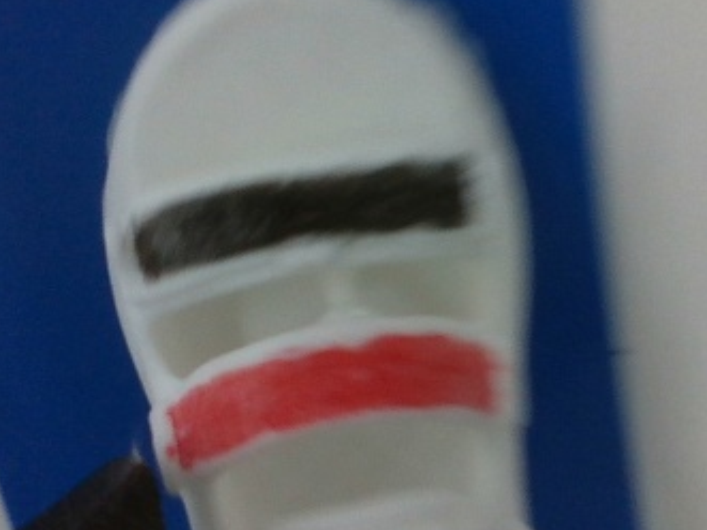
Range to the shoe at (319, 293)? -> 11.3 centimetres
Tell me how far it is between the shoe at (319, 293) and the point at (150, 255). -> 2.0 centimetres
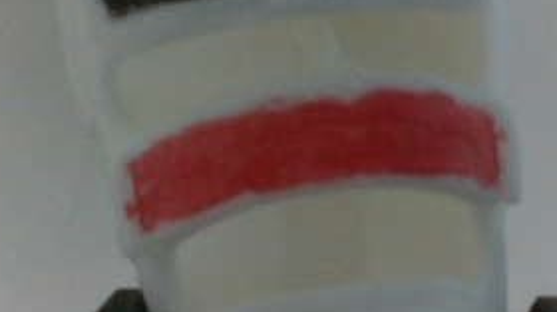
Range to the shoe at (287, 24)? -> 9.3 centimetres
Tell me how far it is between the shoe at (287, 24) and the point at (422, 60). -> 1.5 centimetres
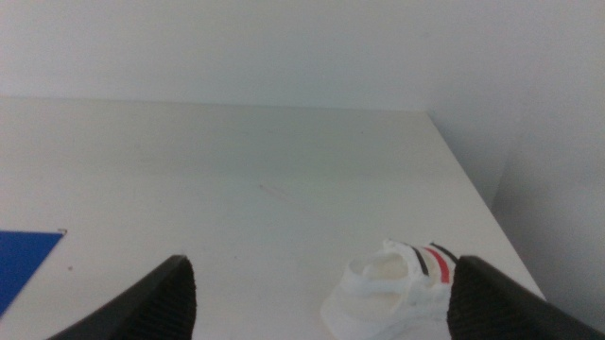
Range to the point at (19, 164)? -> 49.5 centimetres
Tell me how far it is between the point at (565, 59) and the shoe at (397, 289). -> 47.5 centimetres
